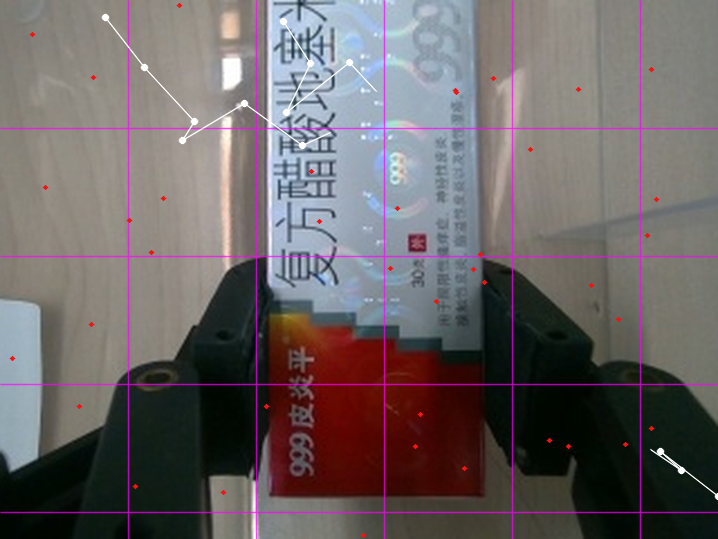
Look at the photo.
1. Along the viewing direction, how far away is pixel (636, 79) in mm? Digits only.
123
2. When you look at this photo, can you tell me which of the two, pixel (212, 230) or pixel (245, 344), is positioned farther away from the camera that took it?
pixel (212, 230)
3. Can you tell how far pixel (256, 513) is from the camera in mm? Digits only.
113
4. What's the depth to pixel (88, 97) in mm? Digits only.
121
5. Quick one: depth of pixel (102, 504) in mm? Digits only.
47
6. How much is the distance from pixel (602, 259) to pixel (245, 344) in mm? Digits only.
91
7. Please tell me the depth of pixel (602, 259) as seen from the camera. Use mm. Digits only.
122
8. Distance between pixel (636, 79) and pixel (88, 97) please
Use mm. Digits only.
137
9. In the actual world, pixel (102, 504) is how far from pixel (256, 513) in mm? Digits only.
75
